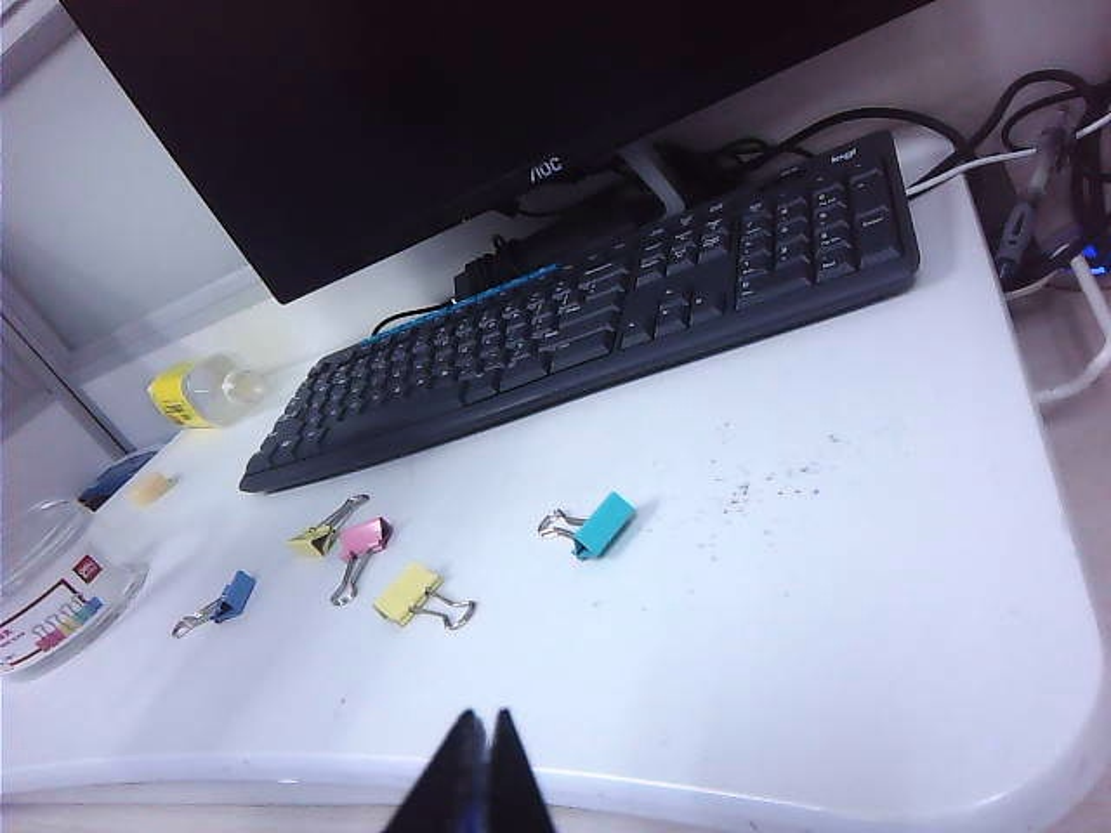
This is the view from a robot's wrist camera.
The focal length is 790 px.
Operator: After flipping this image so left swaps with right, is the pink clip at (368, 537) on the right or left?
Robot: right
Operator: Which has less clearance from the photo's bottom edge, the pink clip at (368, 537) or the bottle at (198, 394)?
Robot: the pink clip
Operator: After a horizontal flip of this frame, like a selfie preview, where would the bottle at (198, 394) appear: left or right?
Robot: right
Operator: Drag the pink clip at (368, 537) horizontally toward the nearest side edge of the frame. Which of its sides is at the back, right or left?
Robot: right
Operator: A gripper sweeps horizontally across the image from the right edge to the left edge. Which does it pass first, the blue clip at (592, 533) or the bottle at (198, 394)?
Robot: the blue clip
